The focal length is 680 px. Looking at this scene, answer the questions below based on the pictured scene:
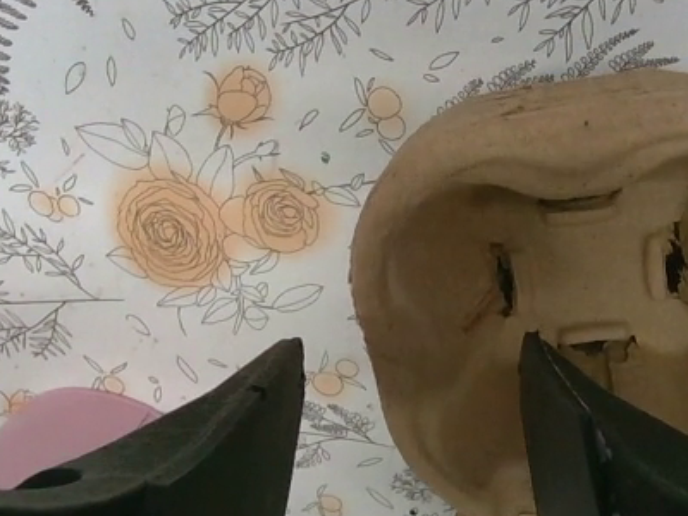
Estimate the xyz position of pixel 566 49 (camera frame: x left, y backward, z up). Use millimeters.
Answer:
(-62, -183, 58)

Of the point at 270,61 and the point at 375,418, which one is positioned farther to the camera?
the point at 375,418

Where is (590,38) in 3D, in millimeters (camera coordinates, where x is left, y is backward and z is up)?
(-68, -180, 60)

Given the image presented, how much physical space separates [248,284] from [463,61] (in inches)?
4.20

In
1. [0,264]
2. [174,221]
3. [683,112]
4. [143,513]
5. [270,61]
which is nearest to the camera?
[143,513]

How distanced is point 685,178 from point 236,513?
0.414 feet

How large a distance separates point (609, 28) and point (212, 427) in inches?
5.89

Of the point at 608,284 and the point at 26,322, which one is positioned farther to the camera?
the point at 26,322

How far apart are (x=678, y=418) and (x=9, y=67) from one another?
22.8cm

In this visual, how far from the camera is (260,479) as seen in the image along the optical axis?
10.8 centimetres

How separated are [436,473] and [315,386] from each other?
9.6cm

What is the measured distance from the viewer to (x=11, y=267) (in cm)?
26.5

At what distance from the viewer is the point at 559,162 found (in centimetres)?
12.6

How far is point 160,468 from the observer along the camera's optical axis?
0.080 m

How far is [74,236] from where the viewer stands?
0.825 ft

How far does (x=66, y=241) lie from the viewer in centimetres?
25.3

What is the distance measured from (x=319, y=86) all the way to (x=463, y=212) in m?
0.067

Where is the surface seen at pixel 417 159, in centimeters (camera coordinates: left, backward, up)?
(-1.5, -13.7, 2.0)

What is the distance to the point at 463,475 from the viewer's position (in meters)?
0.165

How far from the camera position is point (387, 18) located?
19.2 centimetres

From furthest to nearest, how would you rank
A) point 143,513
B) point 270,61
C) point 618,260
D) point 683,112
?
point 270,61 → point 618,260 → point 683,112 → point 143,513

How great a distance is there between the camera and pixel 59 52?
22.2 cm

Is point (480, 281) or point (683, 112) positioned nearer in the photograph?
point (683, 112)
